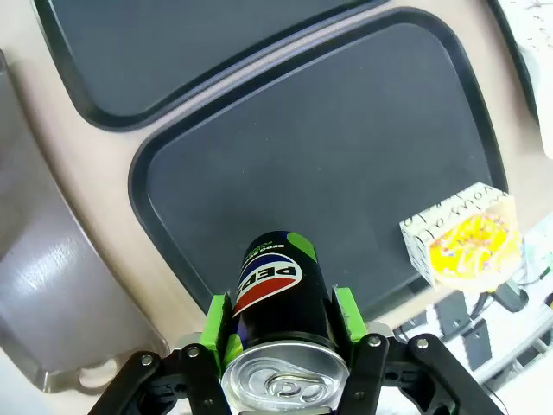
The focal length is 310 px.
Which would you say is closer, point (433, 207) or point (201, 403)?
point (201, 403)

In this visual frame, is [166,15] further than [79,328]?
No

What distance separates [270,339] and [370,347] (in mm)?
37

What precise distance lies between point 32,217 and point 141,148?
157 mm

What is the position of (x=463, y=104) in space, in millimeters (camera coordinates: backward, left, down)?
(-257, -184, -105)

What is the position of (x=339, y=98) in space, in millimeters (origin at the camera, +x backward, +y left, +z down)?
(-253, -54, -97)

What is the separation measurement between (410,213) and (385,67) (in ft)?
0.458

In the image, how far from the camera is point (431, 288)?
309 millimetres

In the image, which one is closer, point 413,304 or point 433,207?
point 433,207

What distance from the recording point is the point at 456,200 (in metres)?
0.277

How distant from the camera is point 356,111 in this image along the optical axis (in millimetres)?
257

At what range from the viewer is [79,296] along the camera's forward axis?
29.3 cm

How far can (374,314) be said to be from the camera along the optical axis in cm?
31.2

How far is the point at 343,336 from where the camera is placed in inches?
4.83

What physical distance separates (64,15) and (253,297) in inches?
12.10

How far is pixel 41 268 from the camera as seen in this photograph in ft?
0.924

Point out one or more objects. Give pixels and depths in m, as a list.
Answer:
- can [276,295]: 0.138 m

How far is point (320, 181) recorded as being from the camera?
27.3 cm
